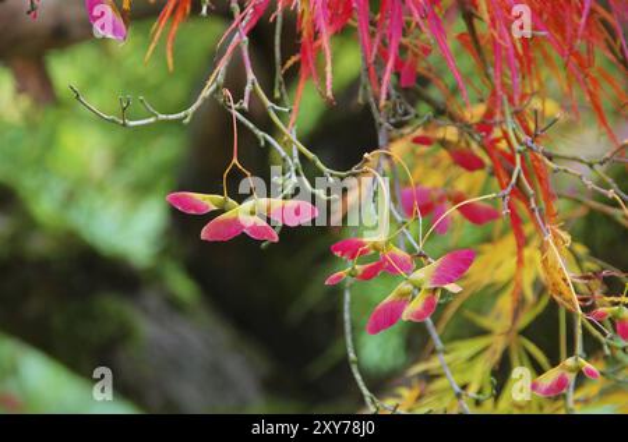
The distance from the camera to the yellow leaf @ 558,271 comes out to 0.469 metres.
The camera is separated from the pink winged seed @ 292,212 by 0.441 metres.
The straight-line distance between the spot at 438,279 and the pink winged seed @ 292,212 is 0.042 metres.
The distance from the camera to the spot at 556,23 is 0.507 metres.
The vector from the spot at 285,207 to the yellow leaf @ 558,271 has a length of 0.083 metres.
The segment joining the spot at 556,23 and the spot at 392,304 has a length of 0.114 metres.
